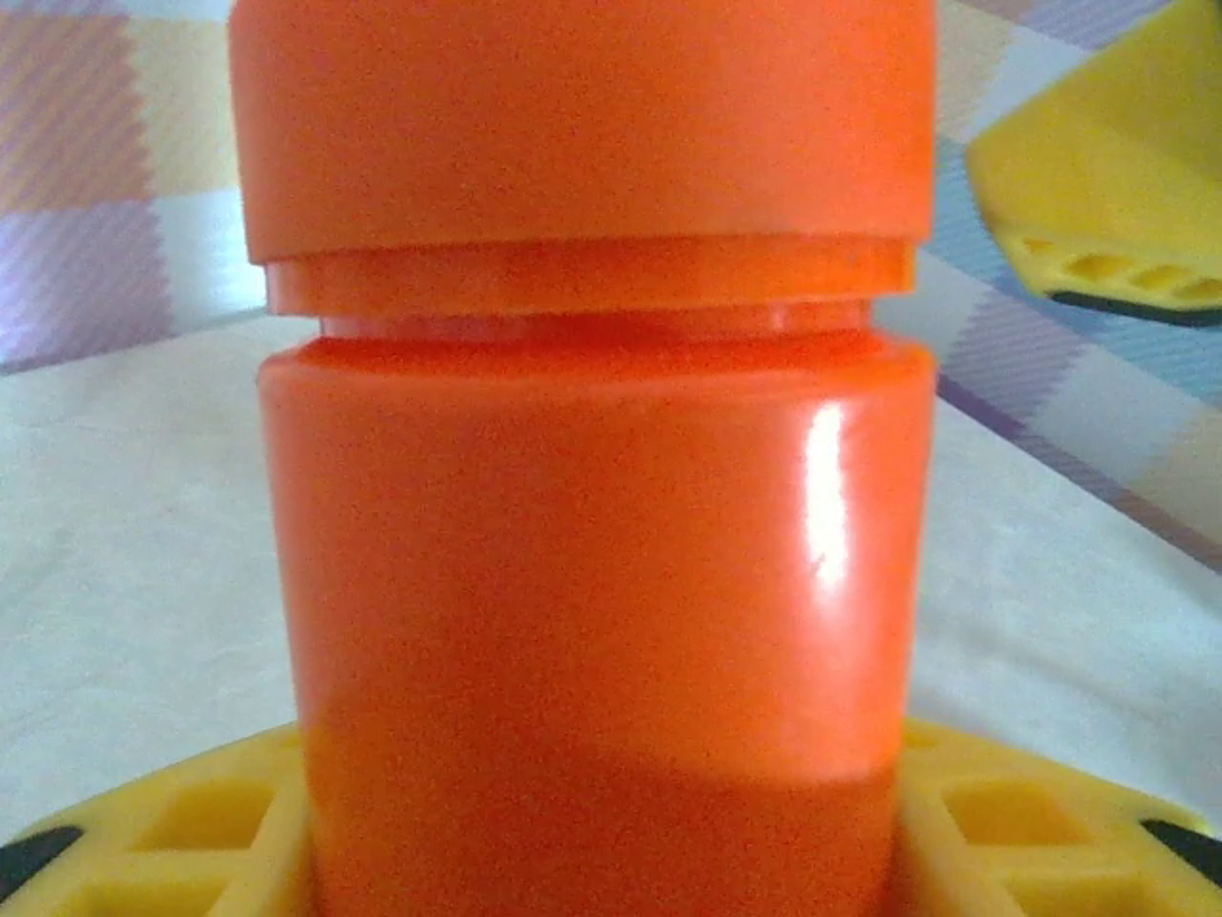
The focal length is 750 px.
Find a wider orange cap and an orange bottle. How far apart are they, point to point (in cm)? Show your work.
Wider orange cap: pixel (409, 125), depth ≈ 4.6 cm
Orange bottle: pixel (600, 434), depth ≈ 4.7 cm
Offset across the image ≈ 2.3 cm
Depth offset = 4.7 - 4.6 = 0.1 cm
Distance = √(offset across the image² + depth offset²) = √(2.3² + 0.1²) = 2.3 cm
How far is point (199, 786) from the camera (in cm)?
6.8
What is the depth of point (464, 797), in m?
0.05
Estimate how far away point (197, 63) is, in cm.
38.4
